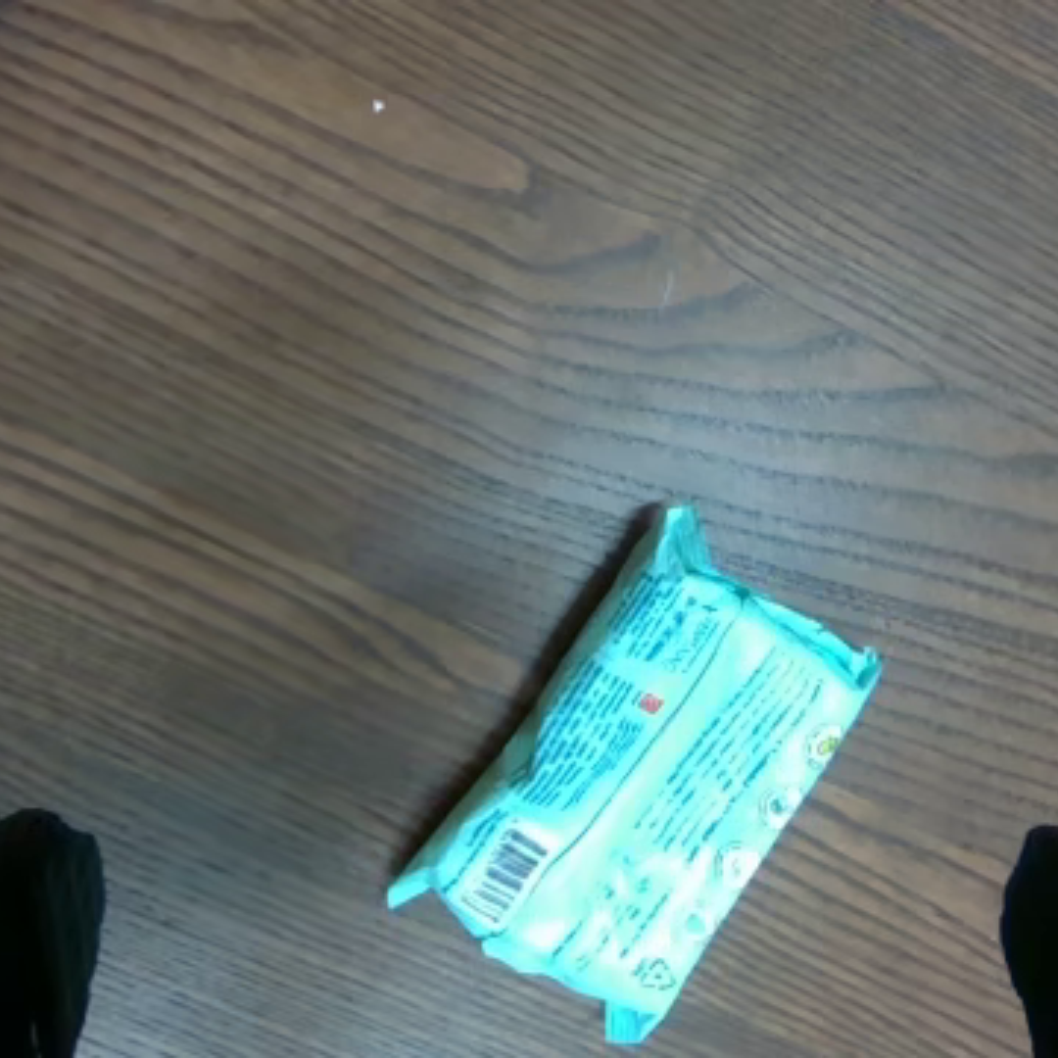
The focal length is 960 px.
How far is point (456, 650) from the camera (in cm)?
26.2
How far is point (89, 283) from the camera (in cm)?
24.9
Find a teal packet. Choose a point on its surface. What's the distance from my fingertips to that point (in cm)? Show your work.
Where the fingertips would meet: at (533, 869), depth ≈ 9.5 cm
Teal packet: at (589, 862), depth ≈ 24.6 cm
Forward = object depth − fingertip depth = 24.6 − 9.5 = 15.1 cm
Right of the fingertips ≈ 1.3 cm
Down from the fingertips ≈ 5.2 cm
Straight-line distance = √(forward² + right² + down²) = √(15.1² + 1.3² + 5.2²) = 16.0 cm
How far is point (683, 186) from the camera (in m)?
0.266
